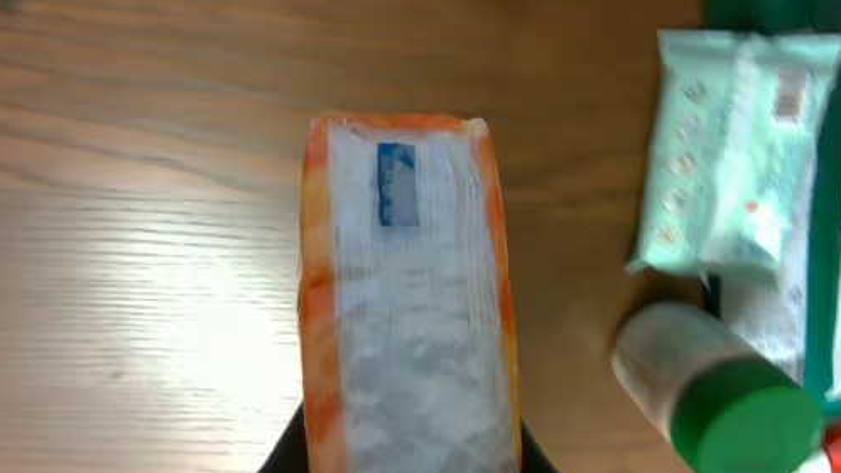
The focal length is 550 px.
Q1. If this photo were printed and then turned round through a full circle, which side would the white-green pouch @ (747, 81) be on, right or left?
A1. right

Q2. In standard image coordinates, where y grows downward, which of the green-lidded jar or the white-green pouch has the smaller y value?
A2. the white-green pouch

